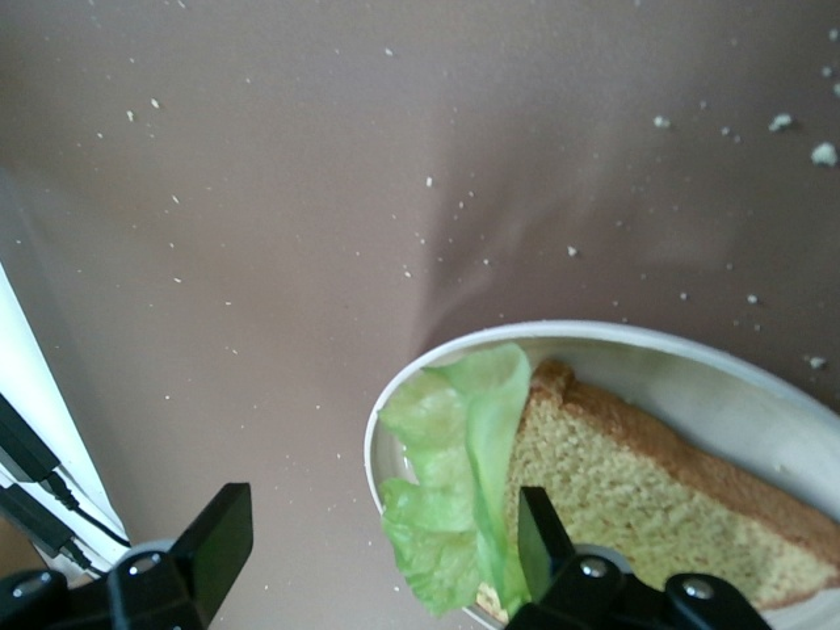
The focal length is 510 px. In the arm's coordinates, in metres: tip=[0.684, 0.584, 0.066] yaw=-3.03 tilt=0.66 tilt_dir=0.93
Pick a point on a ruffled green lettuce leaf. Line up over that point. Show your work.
Ruffled green lettuce leaf: pixel (453, 499)
Spot straight below the gripper: (421, 453)
Error right in the picture ≈ 0.015 m
Error up in the picture ≈ -0.013 m
Picture right, in the arm's axes = (cos(yaw), sin(yaw)) = (cos(-3.03), sin(-3.03)) = (-0.994, -0.111)
Picture up, in the arm's axes = (-sin(yaw), cos(yaw)) = (0.111, -0.994)
Move = error right · picture right + error up · picture up = 0.015 · (-0.994, -0.111) + (-0.013) · (0.111, -0.994) = (-0.016, 0.011) m
Target = tip + move = (0.684, 0.584) + (-0.016, 0.011) = (0.668, 0.595) m
Length of the move = √((-0.016)² + 0.011²) = 0.019 m
Lined up before the move (within 0.02 m)? 0.019 < 0.02, so yes
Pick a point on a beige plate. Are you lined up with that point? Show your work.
Beige plate: pixel (683, 374)
Spot straight below the gripper: (421, 453)
Error right in the picture ≈ 0.074 m
Error up in the picture ≈ 0.040 m
Picture right, in the arm's axes = (cos(yaw), sin(yaw)) = (cos(-3.03), sin(-3.03)) = (-0.994, -0.111)
Picture up, in the arm's axes = (-sin(yaw), cos(yaw)) = (0.111, -0.994)
Move = error right · picture right + error up · picture up = 0.074 · (-0.994, -0.111) + 0.040 · (0.111, -0.994) = (-0.069, -0.048) m
Target = tip + move = (0.684, 0.584) + (-0.069, -0.048) = (0.615, 0.536) m
Length of the move = √((-0.069)² + (-0.048)²) = 0.084 m
Lined up (within 0.02 m)? 0.084 ≥ 0.02, so no
